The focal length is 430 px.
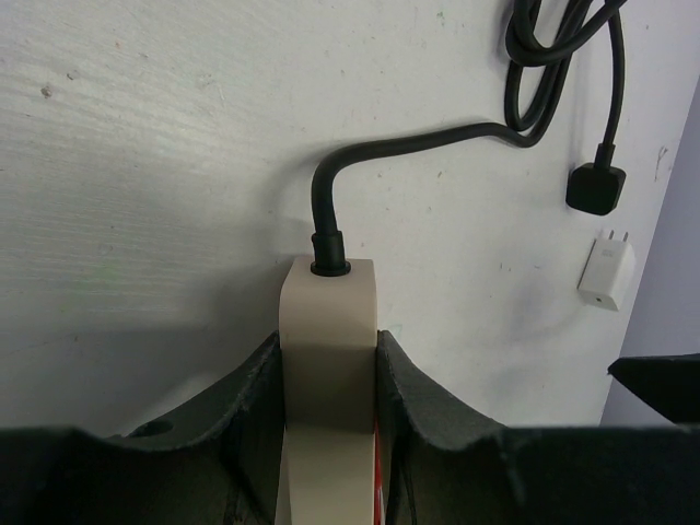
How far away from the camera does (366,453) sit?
0.137m

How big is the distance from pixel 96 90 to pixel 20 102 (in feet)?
0.053

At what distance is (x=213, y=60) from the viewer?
0.123m

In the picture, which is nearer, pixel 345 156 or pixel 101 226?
pixel 101 226

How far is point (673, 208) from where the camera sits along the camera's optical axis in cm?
64.2

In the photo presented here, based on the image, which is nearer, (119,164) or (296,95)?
(119,164)

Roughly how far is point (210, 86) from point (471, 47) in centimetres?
14.1

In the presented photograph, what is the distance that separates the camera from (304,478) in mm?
140

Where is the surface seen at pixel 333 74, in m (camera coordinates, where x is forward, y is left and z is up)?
(0.154, 0.009, 0.069)

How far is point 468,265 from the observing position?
0.828 feet

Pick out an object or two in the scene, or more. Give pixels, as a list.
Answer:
- black cable (322,208)

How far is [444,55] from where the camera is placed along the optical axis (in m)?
0.195

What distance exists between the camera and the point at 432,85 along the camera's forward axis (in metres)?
0.194

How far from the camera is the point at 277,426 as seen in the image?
4.76 inches

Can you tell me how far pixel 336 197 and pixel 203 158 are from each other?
5.6 centimetres

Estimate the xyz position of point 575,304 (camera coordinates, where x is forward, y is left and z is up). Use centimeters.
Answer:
(41.4, -21.4, -3.8)

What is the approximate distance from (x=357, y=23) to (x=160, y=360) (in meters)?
0.136

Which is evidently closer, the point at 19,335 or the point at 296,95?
the point at 19,335
